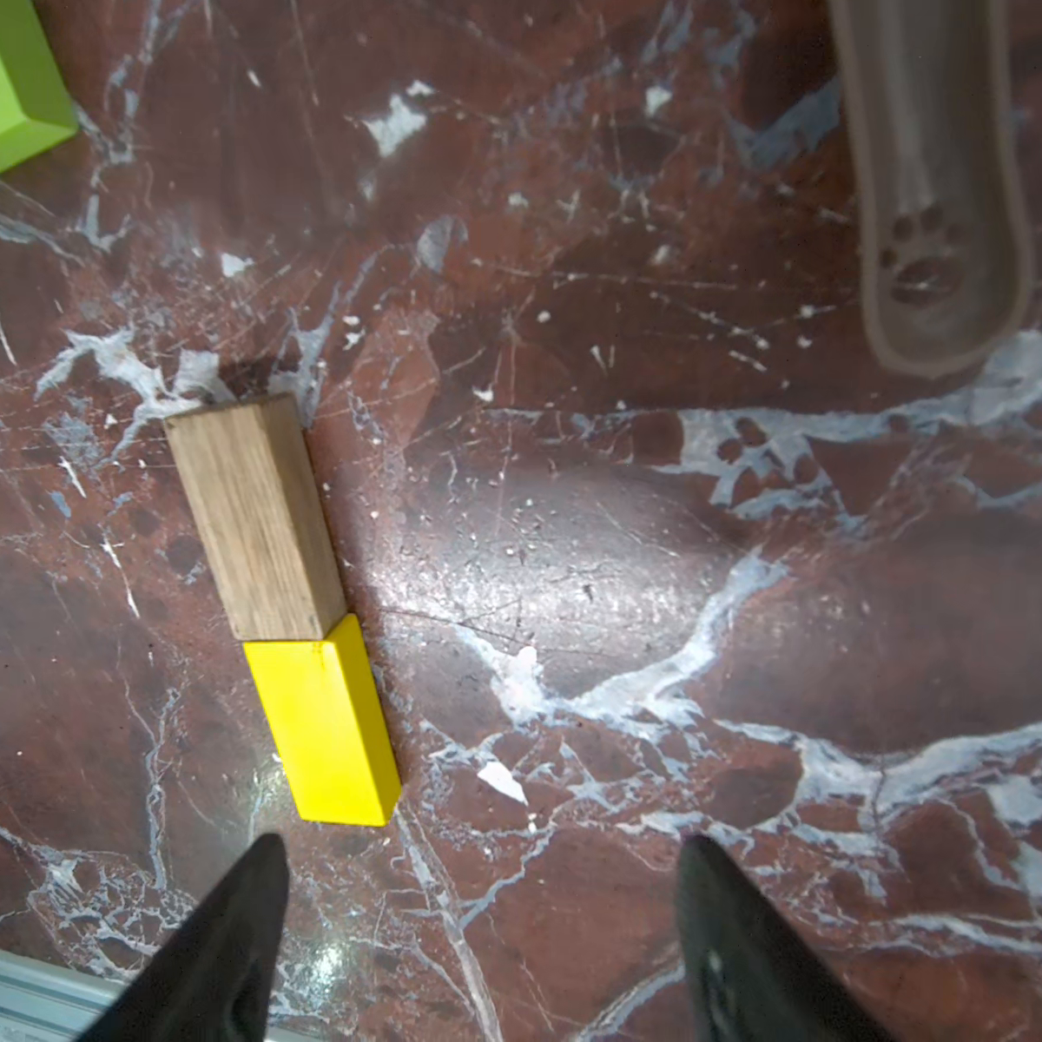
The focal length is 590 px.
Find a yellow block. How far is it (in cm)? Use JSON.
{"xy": [325, 718], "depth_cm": 16.6}
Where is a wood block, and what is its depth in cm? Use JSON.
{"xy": [255, 521], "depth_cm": 14.8}
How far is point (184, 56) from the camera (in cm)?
12.9
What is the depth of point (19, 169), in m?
0.149
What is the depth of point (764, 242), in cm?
11.3
